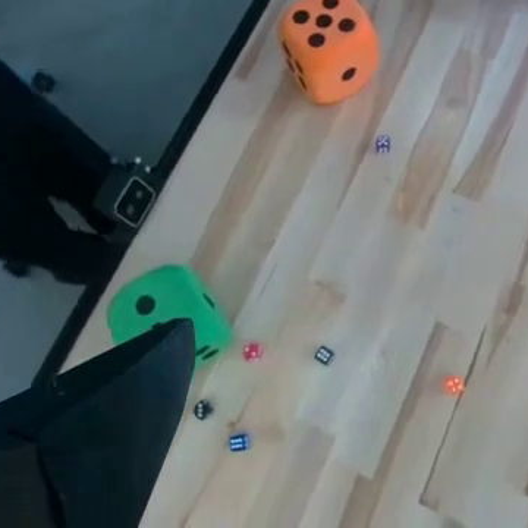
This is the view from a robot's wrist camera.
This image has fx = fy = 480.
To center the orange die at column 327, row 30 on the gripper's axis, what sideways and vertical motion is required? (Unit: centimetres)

1.6 centimeters left and 10.2 centimeters up

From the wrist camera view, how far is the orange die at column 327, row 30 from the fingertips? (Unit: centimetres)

42.3 centimeters

